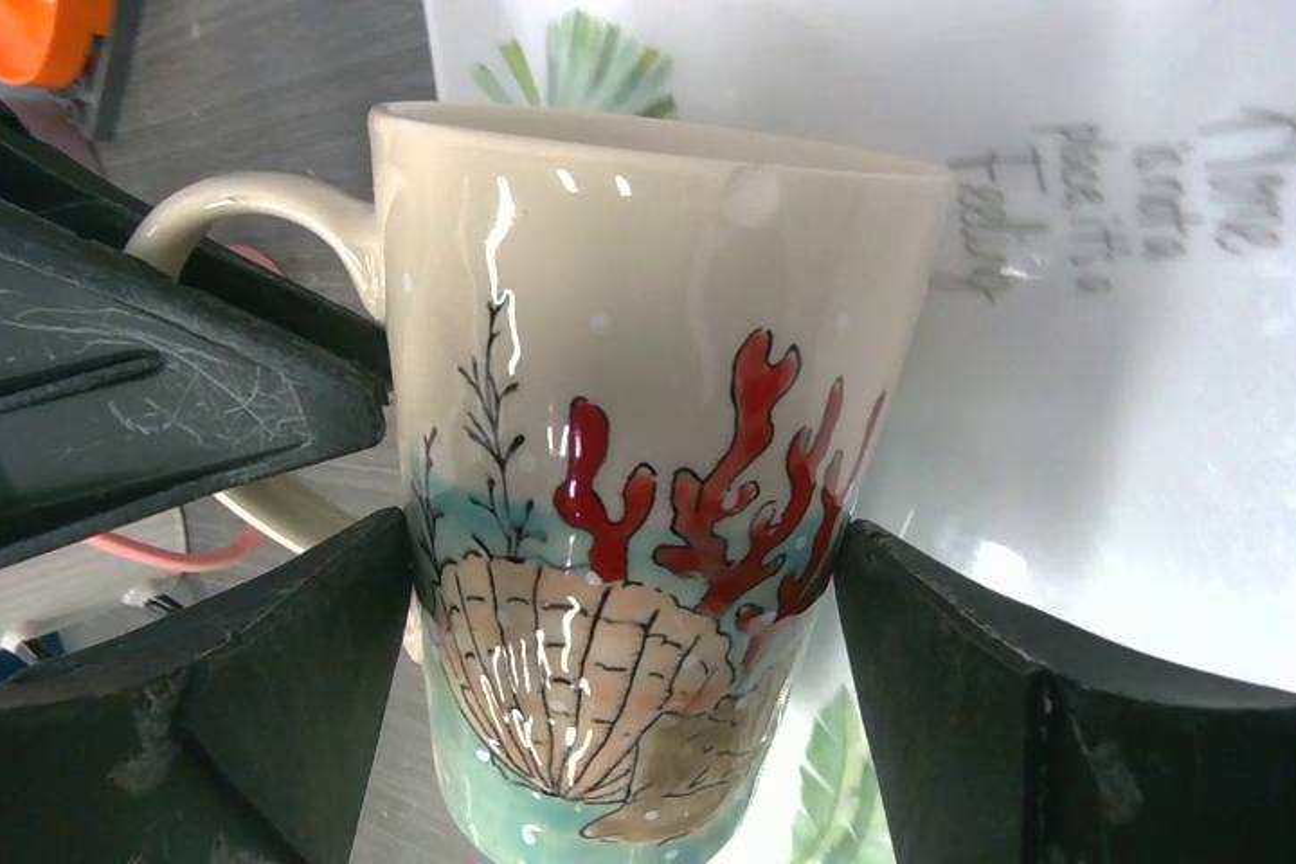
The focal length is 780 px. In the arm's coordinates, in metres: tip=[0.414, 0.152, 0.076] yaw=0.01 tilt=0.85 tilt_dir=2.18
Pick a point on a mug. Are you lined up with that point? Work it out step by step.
Mug: pixel (643, 279)
Going straight down, the gripper lands at: (620, 535)
Offset right in the image ≈ 0.029 m
Offset up in the image ≈ 0.049 m
Image right, in the arm's axes = (cos(yaw), sin(yaw)) = (cos(0.01), sin(0.01)) = (1.000, 0.010)
Image up, in the arm's axes = (-sin(yaw), cos(yaw)) = (-0.010, 1.000)
Move = offset right × image right + offset up × image up = 0.029 × (1.000, 0.010) + 0.049 × (-0.010, 1.000) = (0.029, 0.049) m
Target = tip + move = (0.414, 0.152) + (0.029, 0.049) = (0.443, 0.201) m
Length of the move = √(0.029² + 0.049²) = 0.057 m
Lined up (within 0.02 m)? 0.057 ≥ 0.02, so no
